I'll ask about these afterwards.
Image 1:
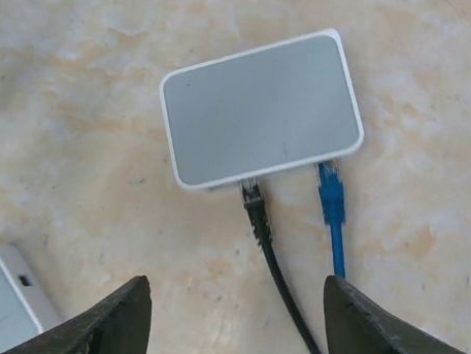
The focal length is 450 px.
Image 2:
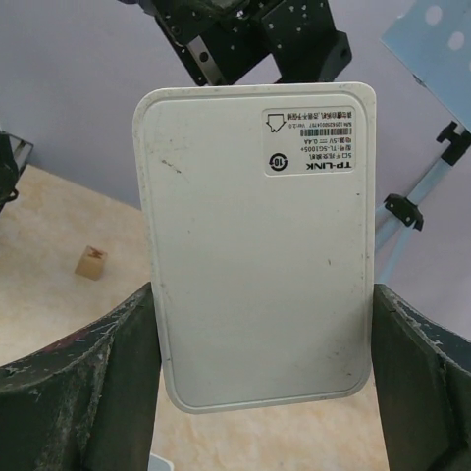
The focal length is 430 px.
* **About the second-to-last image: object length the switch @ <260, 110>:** 10.3 cm
